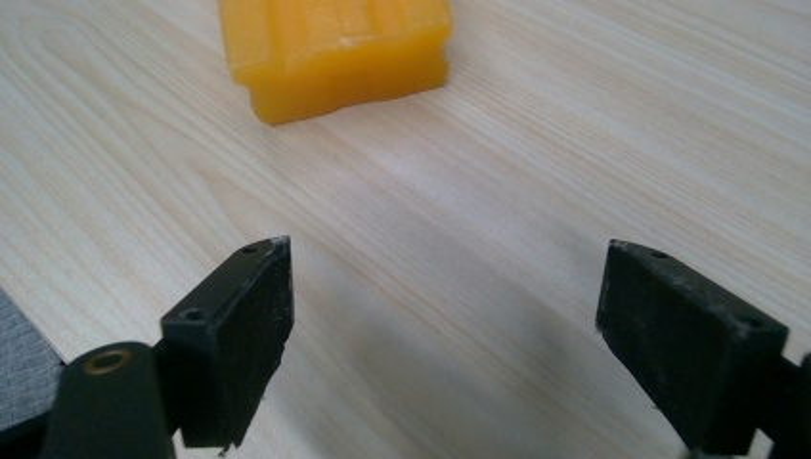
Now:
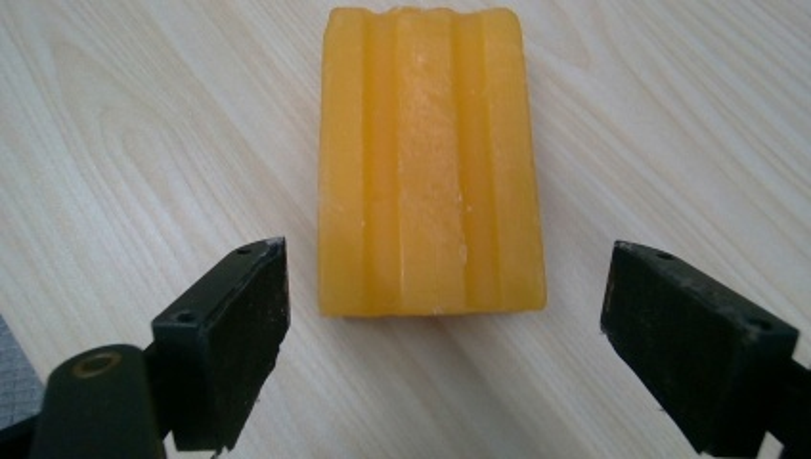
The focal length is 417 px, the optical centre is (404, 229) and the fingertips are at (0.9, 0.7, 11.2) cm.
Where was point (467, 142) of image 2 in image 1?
out of view
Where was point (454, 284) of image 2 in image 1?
[359, 19]
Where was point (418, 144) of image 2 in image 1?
out of view
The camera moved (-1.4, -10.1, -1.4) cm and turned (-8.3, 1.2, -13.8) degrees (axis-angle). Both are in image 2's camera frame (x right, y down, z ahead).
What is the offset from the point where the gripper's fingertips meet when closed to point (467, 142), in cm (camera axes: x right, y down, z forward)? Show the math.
Same point in image 1: out of view, so can't triangulate
Depth by eye ≈ 13.9 cm
Right of the camera = (x − centre x) × depth ÷ focal length = (467 − 404) × 13.9 ÷ 417 = 2.1 cm
Down from the camera = (y − centre y) × depth ÷ focal length = (142 − 229) × 13.9 ÷ 417 = -2.9 cm
Offset = (right, down, depth) − fingertips = (2.1, -2.9, 13.9) − (0.9, 0.7, 11.2) = (1.2, -3.6, 2.7) cm
Between the fingers? no
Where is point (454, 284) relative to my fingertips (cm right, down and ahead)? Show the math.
Same point in image 1: (359, 19)
Lens distortion: small
Without the rotation = (359, 19) rotated by (8.3, -1.2, 13.8) degrees = (410, -70)
Disparity in y = -70 − 284 = -354 px
Pixels from centre = -70 − 229 = -299 px
Depth = (focal length × move down − pixels from centre × move ahead) ÷ disparity = (417 × (-10.1) − (-299) × (-1.4)) ÷ (-354) = (-4211.7 − 418.6) ÷ (-354) = -4630.3 ÷ (-354) = 13.1 cm
Right of the camera = (x − centre x) × depth ÷ focal length = (454 − 404) × 13.1 ÷ 417 = 1.6 cm
Down from the camera = (y − centre y) × depth ÷ focal length = (284 − 229) × 13.1 ÷ 417 = 1.7 cm
Offset = (right, down, depth) − fingertips = (1.6, 1.7, 13.1) − (0.9, 0.7, 11.2) = (0.7, 1.0, 1.9) cm
Between the fingers? maybe
